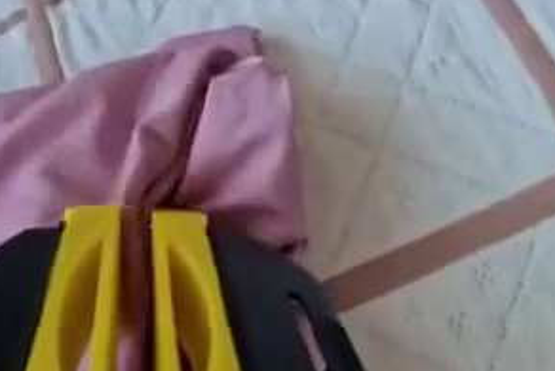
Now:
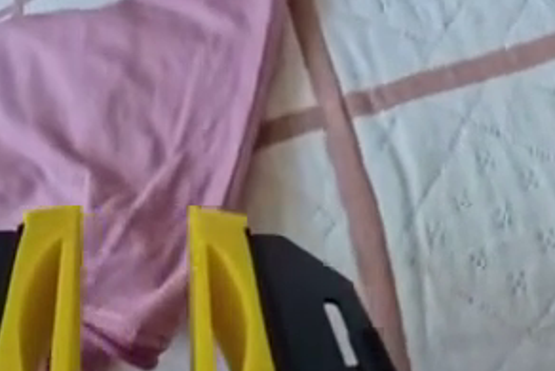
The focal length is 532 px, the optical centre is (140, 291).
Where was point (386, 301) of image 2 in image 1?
out of view
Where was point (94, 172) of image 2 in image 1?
out of view
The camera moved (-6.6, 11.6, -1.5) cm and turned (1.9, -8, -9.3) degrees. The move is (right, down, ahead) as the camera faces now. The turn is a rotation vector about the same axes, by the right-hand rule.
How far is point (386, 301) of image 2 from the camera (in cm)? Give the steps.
In image 1: out of view, so can't triangulate
Estimated depth ≈ 19.0 cm
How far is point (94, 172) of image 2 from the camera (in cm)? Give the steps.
In image 1: out of view, so can't triangulate
Estimated depth ≈ 24.0 cm
